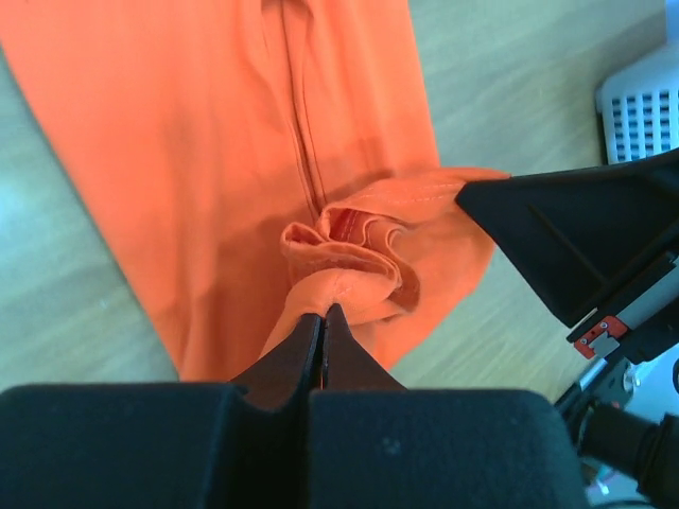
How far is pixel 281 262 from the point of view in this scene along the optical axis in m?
0.231

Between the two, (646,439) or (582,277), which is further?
(646,439)

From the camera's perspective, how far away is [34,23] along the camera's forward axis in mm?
166

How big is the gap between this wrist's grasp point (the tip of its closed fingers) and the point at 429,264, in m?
0.087

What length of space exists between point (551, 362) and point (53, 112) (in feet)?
1.446

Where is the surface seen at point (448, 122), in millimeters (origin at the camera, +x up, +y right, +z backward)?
(97, 75, -294)

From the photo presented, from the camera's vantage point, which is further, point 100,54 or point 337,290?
point 100,54

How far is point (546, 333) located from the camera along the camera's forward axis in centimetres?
40.1

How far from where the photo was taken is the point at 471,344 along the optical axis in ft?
1.119

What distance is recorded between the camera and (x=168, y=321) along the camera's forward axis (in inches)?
8.06

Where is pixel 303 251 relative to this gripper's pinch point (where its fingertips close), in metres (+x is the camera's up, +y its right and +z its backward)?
(0.022, -0.010, -0.031)

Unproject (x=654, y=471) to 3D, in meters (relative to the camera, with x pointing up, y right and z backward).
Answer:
(-0.194, 0.286, -0.377)

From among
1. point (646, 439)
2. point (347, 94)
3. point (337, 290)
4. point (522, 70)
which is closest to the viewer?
point (337, 290)

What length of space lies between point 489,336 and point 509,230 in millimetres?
189

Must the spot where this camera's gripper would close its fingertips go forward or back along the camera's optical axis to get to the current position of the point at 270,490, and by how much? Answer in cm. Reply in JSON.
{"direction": "back", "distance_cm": 9.2}

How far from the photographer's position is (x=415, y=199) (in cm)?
20.5

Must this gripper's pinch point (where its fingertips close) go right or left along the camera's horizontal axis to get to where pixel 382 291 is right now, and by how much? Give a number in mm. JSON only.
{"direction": "right", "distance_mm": 23}

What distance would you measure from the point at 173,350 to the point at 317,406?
197mm

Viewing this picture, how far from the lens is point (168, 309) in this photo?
0.204m

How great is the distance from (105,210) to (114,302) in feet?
0.143

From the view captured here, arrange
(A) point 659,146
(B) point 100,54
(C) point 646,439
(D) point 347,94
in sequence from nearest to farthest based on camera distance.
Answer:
1. (B) point 100,54
2. (D) point 347,94
3. (A) point 659,146
4. (C) point 646,439

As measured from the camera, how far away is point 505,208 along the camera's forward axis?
0.620ft

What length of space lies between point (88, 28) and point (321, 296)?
0.153 meters

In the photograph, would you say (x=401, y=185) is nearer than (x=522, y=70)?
Yes

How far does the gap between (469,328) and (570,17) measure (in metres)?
0.279

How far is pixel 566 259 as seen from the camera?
17.1cm

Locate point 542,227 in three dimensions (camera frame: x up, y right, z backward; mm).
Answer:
(14, 86, -177)
